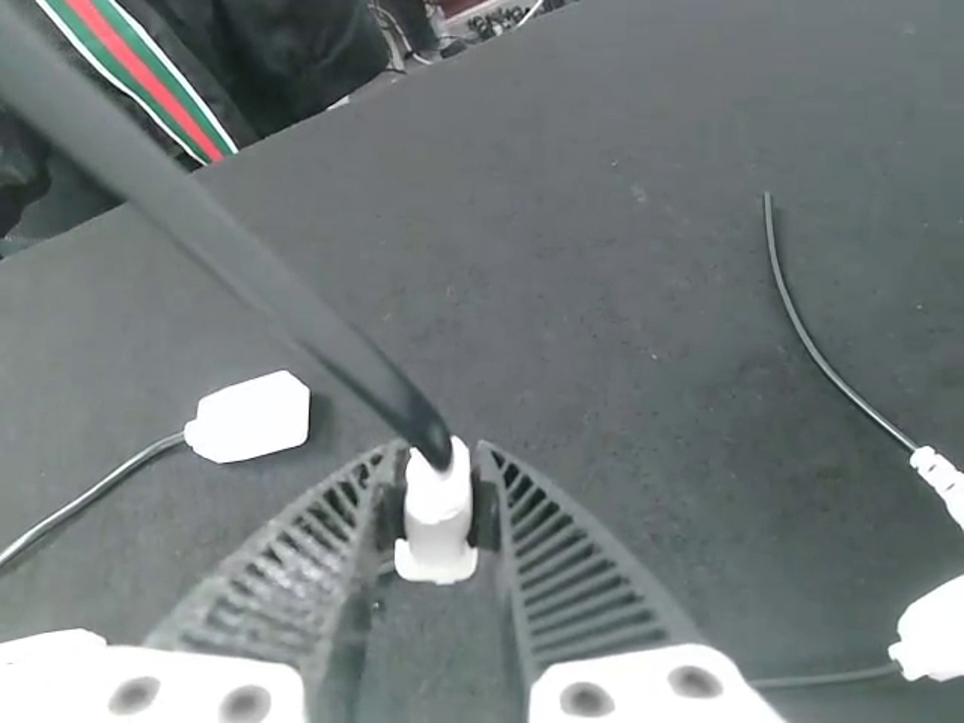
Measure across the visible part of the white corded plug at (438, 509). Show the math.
True span ≈ 1.2 cm
Edges: (404, 509), (473, 509)
Span in pixels = 473 − 404 = 69 px
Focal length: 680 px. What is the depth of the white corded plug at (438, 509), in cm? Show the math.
Distance = focal length × true span / span in pixels = 680 × 1.2 / 69 = 11.8 cm
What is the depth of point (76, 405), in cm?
34.2
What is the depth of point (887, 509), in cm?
22.4
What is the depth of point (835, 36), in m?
0.328
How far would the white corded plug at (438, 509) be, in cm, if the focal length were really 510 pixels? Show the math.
Distance = focal length × true span / span in pixels = 510 × 1.2 / 69 = 8.9 cm
